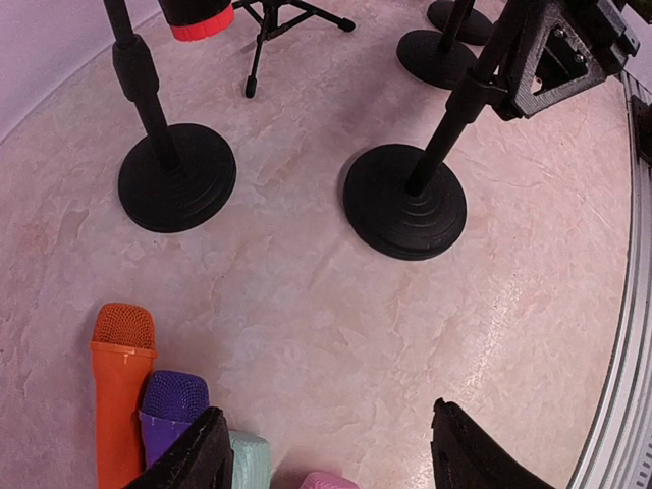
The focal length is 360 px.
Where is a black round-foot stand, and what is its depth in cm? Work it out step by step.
Position in the image: (405, 226)
Endpoints: (351, 168), (457, 238)
Apparent size = √((457 − 351)² + (238 − 168)²) = 127 px
True size ≈ 10.9 cm
Distance from the camera = focal length × true size ÷ apparent size = 360 × 10.9 ÷ 127 = 30.9 cm
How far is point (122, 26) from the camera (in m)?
0.15
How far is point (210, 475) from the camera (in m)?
0.08
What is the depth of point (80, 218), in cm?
27.6
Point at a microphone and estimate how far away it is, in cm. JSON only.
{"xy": [123, 350], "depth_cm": 19.7}
